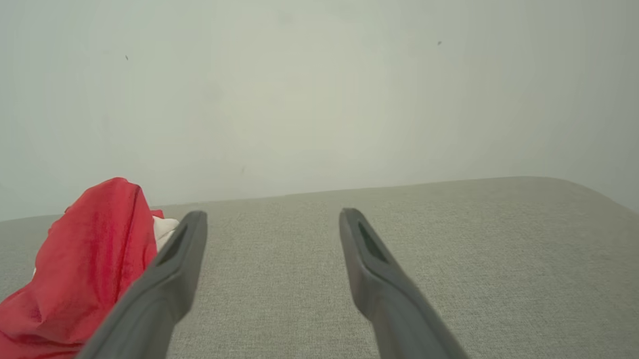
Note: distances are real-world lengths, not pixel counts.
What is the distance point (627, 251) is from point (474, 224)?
137 millimetres

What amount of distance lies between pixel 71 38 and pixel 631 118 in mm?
1064

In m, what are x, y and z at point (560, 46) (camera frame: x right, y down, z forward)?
(0.418, -0.232, 0.609)

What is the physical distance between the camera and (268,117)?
638 millimetres

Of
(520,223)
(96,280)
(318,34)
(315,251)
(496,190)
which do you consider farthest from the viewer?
(318,34)

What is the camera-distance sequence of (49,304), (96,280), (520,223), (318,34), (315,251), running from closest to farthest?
(49,304) → (96,280) → (315,251) → (520,223) → (318,34)

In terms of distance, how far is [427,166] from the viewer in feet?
2.240

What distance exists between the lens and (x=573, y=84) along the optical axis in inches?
24.91

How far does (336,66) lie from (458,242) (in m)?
0.385

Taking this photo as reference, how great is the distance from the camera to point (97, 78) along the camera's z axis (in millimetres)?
598

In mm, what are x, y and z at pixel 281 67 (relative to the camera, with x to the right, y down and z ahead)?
(-69, -206, 607)

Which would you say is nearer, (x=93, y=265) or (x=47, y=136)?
(x=93, y=265)

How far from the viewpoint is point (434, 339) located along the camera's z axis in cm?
6.8

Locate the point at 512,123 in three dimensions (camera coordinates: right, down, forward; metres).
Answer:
(0.360, -0.105, 0.657)

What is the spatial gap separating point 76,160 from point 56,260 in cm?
53.9

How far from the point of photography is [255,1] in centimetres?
56.7

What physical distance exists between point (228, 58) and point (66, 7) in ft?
1.028

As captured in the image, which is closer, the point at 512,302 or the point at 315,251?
the point at 512,302

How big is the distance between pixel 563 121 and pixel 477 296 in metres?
0.535

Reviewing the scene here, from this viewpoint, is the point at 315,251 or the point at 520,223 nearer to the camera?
the point at 315,251

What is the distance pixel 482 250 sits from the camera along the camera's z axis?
13.63 inches

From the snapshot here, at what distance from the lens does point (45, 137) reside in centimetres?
63.5

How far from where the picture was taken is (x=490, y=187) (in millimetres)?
504
